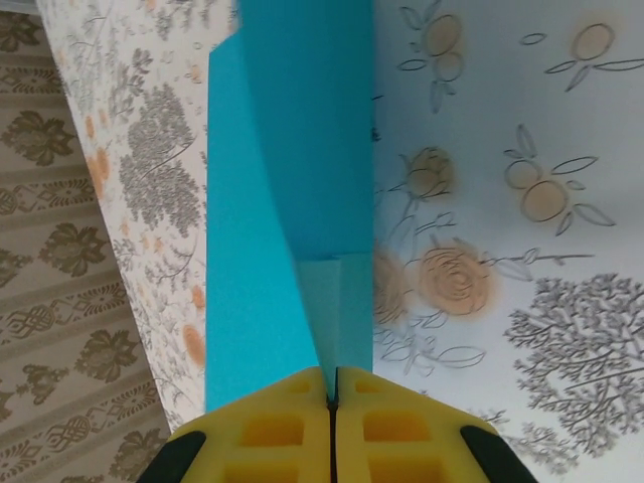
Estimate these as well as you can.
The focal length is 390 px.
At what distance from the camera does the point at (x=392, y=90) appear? 14.2 centimetres.
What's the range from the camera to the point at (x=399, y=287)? 16.2 centimetres.
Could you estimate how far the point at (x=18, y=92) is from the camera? 46.7 centimetres.
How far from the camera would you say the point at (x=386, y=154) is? 15.0 centimetres.
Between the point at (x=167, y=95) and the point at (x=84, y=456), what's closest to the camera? The point at (x=167, y=95).
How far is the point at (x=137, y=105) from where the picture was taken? 29.5 centimetres.
